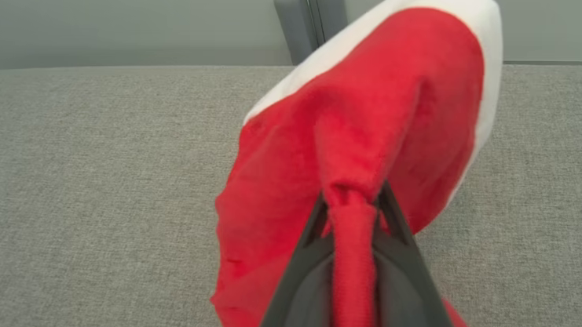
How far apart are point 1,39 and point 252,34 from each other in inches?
17.02

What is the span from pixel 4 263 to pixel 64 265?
0.144 ft

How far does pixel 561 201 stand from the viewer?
21.7 centimetres

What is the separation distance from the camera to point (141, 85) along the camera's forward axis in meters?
0.335

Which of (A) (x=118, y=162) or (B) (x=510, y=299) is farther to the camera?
(A) (x=118, y=162)

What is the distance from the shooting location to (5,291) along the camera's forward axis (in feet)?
0.840

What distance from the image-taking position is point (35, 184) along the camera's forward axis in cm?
29.2

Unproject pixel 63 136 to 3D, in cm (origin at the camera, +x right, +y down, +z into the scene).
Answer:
(-17.1, -2.1, 31.3)

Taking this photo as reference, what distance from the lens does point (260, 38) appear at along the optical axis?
0.619m

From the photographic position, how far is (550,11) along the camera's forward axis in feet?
1.623

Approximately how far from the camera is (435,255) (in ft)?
0.712

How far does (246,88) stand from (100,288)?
0.170 metres

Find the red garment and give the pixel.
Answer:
(381, 102)

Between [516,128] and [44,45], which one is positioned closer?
[516,128]

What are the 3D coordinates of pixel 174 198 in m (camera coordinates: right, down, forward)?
(-0.075, 0.023, 0.266)

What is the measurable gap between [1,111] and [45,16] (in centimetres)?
36.4

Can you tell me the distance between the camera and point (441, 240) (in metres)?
0.220

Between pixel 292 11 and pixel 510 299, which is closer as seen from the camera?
pixel 510 299
